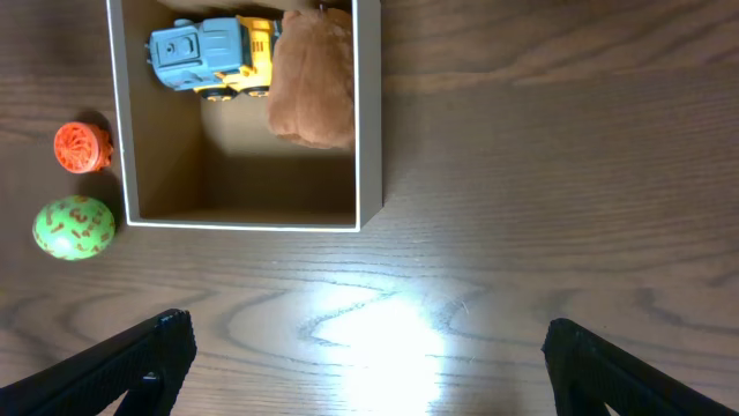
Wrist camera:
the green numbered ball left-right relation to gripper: left
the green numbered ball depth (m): 0.37
